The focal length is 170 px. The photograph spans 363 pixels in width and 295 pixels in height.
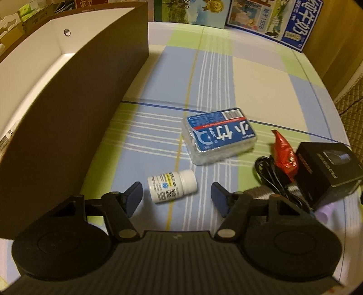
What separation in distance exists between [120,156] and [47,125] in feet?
0.34

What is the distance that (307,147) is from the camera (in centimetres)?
17.0

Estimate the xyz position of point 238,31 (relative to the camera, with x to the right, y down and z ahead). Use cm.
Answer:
(18.1, -33.1, 39.5)

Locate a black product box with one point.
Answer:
(329, 168)

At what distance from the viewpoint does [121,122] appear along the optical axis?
22.2 cm

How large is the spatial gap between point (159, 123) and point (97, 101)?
0.09m

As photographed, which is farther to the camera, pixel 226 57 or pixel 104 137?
pixel 226 57

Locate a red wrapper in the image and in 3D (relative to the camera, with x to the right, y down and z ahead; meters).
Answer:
(284,155), at (0.130, 0.013, 0.176)

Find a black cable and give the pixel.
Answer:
(270, 176)

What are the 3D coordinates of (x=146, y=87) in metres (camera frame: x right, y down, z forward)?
(-0.049, -0.091, 0.256)

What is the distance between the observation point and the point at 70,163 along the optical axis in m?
0.14

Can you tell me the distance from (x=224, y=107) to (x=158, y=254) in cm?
22.8

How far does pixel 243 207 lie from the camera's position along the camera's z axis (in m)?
0.08

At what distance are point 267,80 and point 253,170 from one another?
20.2 cm

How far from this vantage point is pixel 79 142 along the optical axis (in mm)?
154

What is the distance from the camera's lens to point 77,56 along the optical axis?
0.368 ft

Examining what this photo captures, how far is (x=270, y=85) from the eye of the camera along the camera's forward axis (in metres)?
0.28

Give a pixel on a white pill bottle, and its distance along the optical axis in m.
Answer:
[172, 186], 0.158 m

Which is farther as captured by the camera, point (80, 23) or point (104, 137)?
point (80, 23)

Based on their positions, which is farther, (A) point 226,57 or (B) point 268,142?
(A) point 226,57

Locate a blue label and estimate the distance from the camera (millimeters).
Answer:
(218, 136), 185 millimeters

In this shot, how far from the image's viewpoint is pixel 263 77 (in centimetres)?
29.2
